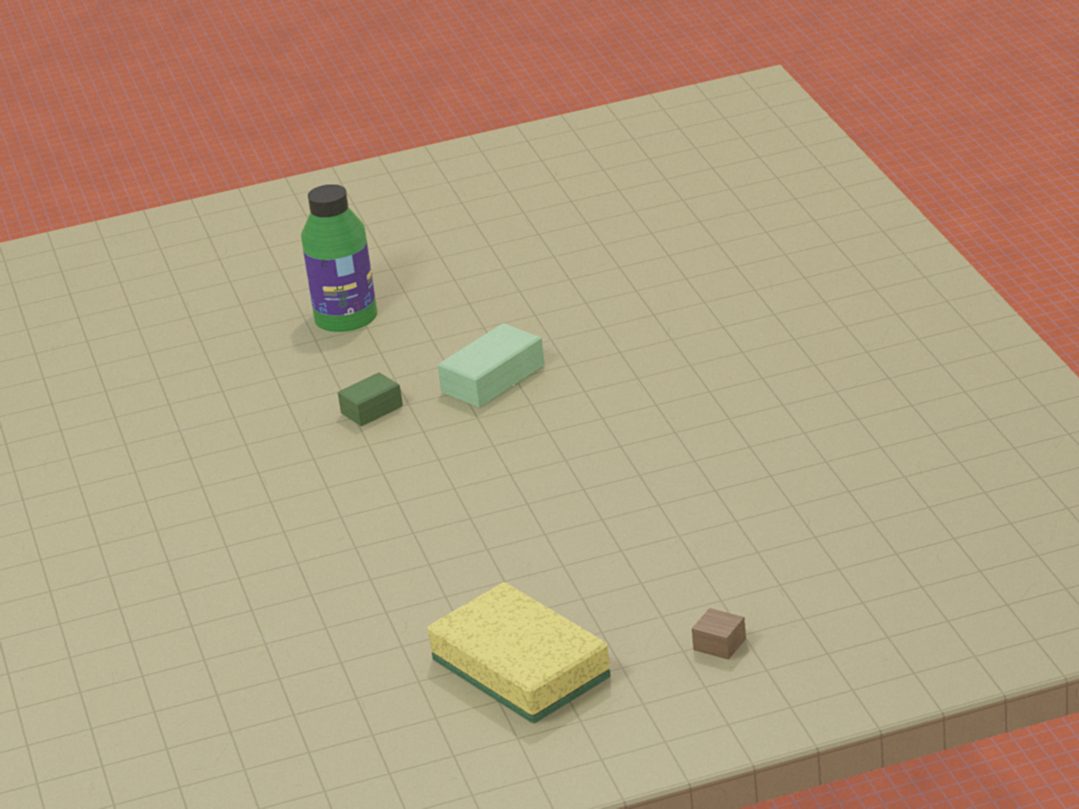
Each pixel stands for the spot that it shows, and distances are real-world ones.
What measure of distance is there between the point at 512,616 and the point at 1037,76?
2.340 m

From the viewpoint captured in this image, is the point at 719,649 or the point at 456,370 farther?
the point at 456,370

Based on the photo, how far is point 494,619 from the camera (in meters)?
1.885

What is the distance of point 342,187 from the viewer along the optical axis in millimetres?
2245

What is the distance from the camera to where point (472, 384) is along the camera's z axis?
7.054 ft

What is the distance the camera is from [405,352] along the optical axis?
2.238 m

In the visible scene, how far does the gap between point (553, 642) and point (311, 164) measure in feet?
7.386

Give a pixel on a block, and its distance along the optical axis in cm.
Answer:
(370,398), 214.8 cm

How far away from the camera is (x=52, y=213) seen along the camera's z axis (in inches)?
156.87

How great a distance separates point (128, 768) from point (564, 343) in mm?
551

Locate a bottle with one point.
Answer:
[337, 262]

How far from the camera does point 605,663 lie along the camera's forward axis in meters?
1.857

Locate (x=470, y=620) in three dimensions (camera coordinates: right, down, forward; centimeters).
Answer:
(-4.4, 13.9, 188.7)

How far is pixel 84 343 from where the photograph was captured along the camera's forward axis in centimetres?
230.0

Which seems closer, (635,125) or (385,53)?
(635,125)

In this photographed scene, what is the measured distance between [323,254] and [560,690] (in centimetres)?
52.9

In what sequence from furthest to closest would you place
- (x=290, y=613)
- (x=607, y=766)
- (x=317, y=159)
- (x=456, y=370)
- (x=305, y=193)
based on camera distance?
(x=317, y=159) > (x=305, y=193) > (x=456, y=370) > (x=290, y=613) > (x=607, y=766)

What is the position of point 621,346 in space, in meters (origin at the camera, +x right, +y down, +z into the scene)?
(0.062, -0.044, 2.214)

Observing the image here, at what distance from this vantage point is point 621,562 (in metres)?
1.974
